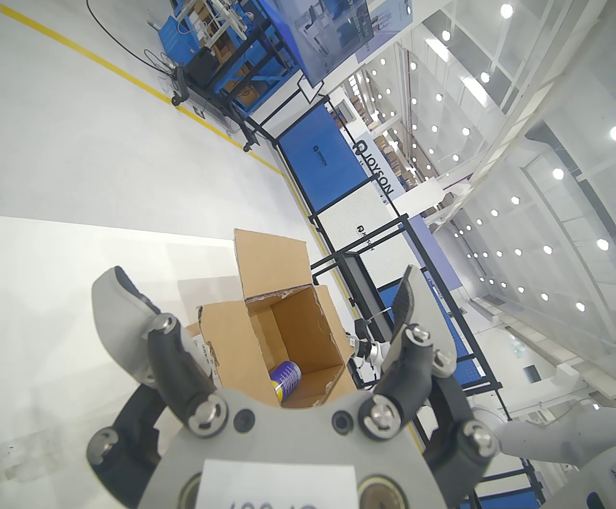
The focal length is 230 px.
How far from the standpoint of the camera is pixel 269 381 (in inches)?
13.48

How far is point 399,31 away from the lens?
9.395 ft

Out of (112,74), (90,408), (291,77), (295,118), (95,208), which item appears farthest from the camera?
(295,118)

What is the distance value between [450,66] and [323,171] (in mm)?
2801

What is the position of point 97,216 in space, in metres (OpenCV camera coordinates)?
(-0.923, -0.199, 1.037)

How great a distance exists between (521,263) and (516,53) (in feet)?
13.030

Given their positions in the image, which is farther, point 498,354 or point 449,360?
point 498,354

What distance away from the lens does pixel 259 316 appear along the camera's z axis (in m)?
0.633

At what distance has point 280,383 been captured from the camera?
1.609 feet

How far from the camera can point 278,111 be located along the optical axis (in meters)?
3.357

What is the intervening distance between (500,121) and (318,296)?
483.8cm

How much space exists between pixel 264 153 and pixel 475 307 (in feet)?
18.572

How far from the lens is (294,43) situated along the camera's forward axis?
213.2 centimetres

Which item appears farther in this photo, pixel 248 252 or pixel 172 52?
pixel 172 52

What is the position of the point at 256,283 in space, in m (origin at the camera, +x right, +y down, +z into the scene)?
(-0.069, 0.044, 0.415)

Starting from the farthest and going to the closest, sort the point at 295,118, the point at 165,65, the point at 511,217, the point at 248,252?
the point at 511,217 → the point at 295,118 → the point at 165,65 → the point at 248,252

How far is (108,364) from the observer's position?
0.307m

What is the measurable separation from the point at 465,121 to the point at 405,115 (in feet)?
4.358

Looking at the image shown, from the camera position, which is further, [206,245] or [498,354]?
[498,354]

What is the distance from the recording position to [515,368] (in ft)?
14.282

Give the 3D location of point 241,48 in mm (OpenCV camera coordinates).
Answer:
(-507, -2019, 2113)

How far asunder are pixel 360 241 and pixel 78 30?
2.353 meters

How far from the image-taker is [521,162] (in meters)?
3.709
